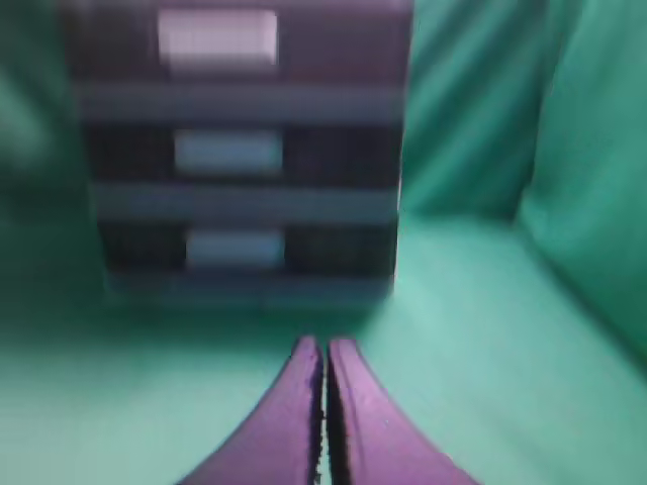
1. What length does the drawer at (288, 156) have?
12.3 inches
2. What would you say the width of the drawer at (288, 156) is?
2.2 inches
